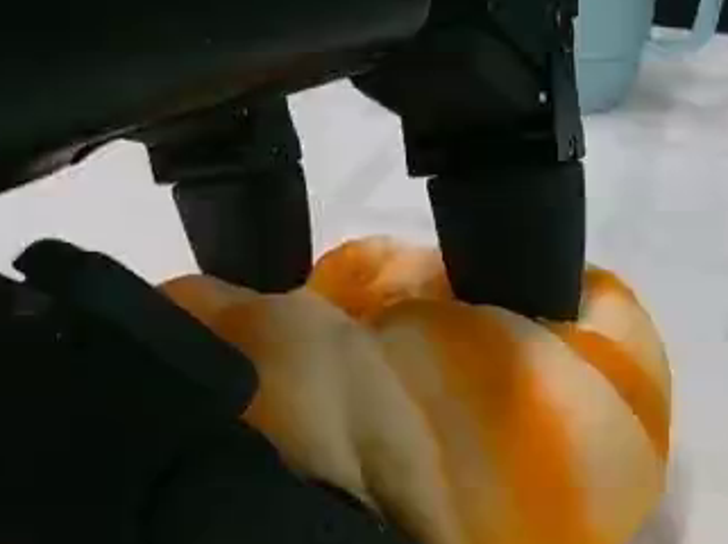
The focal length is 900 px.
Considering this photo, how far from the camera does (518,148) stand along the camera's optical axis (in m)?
0.131

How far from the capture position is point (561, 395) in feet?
0.412

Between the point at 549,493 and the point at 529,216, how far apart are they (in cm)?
4.1

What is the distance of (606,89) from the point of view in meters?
0.357

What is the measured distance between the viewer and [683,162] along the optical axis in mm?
318

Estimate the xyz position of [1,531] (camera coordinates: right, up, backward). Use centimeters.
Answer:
(-3.3, -2.4, -8.3)

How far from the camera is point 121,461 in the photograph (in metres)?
0.089

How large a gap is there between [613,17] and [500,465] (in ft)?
0.859

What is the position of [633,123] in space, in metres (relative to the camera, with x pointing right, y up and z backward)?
(0.110, 0.061, -0.355)

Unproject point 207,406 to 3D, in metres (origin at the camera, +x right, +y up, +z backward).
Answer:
(-0.016, -0.014, -0.094)

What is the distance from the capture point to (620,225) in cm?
27.6

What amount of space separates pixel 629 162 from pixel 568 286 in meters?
0.197

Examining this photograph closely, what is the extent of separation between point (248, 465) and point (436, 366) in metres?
0.038

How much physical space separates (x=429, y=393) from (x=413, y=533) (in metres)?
0.020

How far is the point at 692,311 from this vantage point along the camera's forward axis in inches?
9.06

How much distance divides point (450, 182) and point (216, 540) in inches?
2.63

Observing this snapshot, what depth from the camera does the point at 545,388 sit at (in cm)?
12.6

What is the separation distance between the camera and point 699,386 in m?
0.202
